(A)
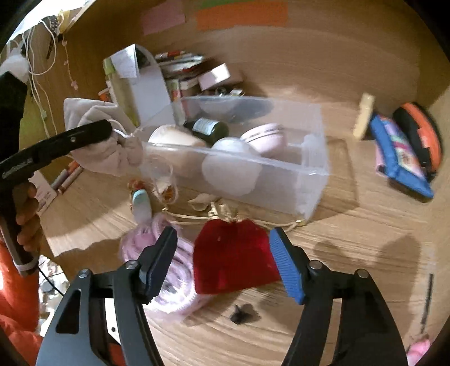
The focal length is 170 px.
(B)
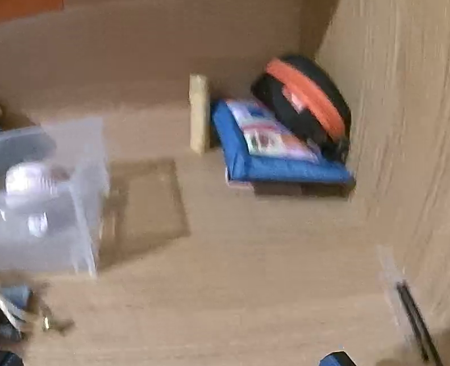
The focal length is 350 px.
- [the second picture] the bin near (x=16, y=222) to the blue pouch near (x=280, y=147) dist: 24.2 cm
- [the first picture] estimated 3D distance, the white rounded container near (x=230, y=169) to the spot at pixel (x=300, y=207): 8.4 cm
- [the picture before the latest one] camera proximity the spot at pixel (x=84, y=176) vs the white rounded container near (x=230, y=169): the white rounded container near (x=230, y=169)
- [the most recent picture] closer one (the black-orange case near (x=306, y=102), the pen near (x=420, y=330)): the pen
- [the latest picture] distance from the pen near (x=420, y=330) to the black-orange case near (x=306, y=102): 22.7 cm
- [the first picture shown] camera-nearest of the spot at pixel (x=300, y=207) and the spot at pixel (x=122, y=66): the spot at pixel (x=300, y=207)
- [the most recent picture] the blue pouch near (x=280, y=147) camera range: 34.0 cm
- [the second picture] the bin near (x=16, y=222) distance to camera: 21.2 cm
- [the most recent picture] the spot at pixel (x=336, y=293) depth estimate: 24.0 cm
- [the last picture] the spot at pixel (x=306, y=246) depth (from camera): 29.0 cm
